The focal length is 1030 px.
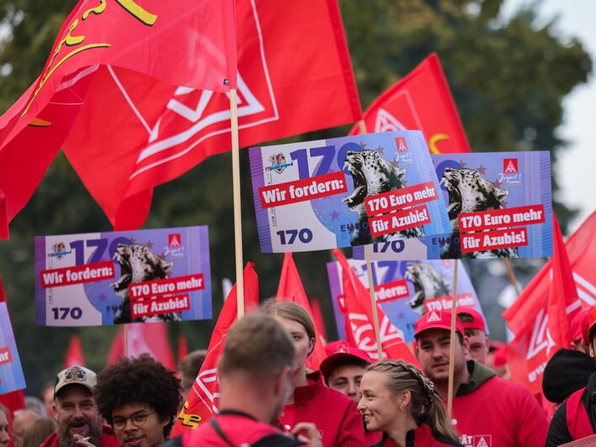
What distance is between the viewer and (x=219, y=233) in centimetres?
2373

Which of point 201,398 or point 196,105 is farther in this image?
point 196,105

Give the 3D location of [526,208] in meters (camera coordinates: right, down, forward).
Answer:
(1.52, -0.10, 6.83)

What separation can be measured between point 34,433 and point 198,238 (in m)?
1.87

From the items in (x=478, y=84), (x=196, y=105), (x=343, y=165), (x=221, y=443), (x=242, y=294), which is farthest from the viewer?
(x=478, y=84)

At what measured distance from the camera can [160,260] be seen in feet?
26.0

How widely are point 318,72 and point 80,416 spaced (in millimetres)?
3121

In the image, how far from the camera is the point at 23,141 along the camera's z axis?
6725mm

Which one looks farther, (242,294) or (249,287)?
(249,287)

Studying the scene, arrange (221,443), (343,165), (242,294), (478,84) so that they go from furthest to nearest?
(478,84), (343,165), (242,294), (221,443)

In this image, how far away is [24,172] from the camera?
21.9 feet

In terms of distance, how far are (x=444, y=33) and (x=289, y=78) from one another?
53.2 ft

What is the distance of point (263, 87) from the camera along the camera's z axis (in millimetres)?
7816

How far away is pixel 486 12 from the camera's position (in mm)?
20537

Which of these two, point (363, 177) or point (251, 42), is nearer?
point (363, 177)

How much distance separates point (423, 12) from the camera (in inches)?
936

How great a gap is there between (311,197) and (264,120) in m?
1.60

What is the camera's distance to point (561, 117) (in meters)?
21.5

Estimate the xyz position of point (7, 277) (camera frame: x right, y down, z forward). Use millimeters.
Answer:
(-9908, 1840, 35271)

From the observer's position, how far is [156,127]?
7.95 m

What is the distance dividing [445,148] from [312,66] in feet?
8.73

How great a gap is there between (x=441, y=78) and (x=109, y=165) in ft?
11.9

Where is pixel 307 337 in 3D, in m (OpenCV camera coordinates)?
(0.05, 0.60, 5.39)
